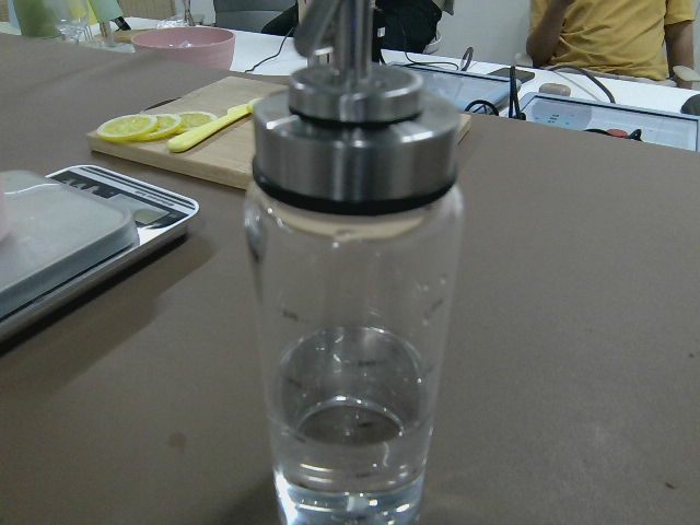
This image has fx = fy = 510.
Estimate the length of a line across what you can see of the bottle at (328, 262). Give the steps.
Real span ≈ 6.2 cm
Endpoints: (252, 262), (456, 262)
Span in pixels = 456 - 252 = 204 px
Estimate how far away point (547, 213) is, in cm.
41.7
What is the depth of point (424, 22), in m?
1.520
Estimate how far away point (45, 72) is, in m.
0.736
